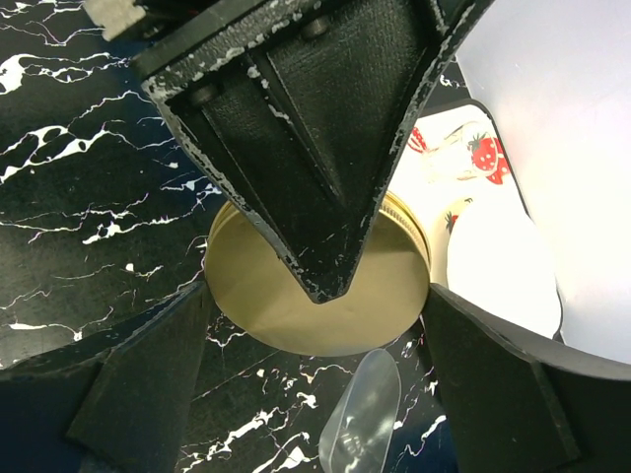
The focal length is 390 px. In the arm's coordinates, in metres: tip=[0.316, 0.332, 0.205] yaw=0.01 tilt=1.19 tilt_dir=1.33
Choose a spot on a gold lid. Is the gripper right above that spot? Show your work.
Gold lid: at (254, 290)
Going straight down, the gripper lands at: (314, 290)
Gap right in the image ≈ -0.024 m
Gap up in the image ≈ -0.001 m
Image right, in the arm's axes = (cos(yaw), sin(yaw)) = (cos(0.01), sin(0.01)) = (1.000, 0.010)
Image up, in the arm's axes = (-sin(yaw), cos(yaw)) = (-0.010, 1.000)
Move = gap right × image right + gap up × image up = -0.024 × (1.000, 0.010) + (-0.001) × (-0.010, 1.000) = (-0.024, -0.001) m
Goal = tip + move = (0.316, 0.332) + (-0.024, -0.001) = (0.292, 0.331) m
Distance to move = √((-0.024)² + (-0.001)²) = 0.024 m
Lined up (within 0.02 m)? 0.024 ≥ 0.02, so no
